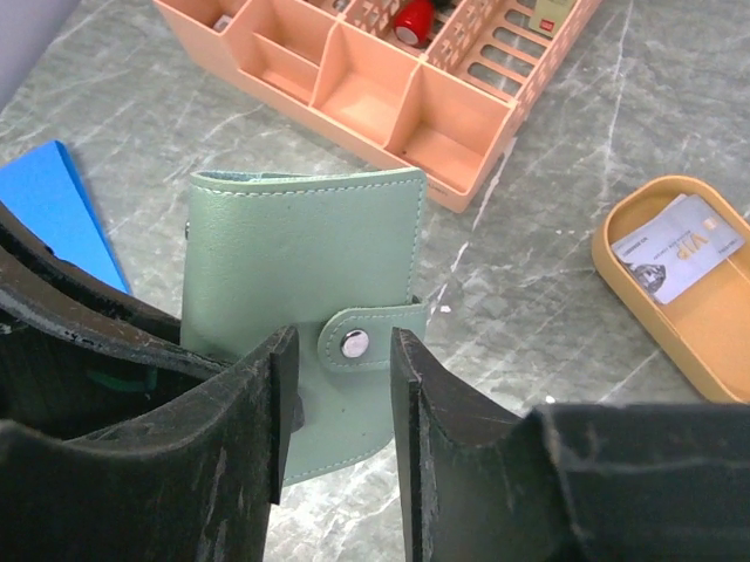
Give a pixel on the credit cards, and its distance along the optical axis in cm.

(683, 246), 40.2 cm

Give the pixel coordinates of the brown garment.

There isn't a brown garment in this view.

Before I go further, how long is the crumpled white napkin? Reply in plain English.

I can't see the crumpled white napkin here.

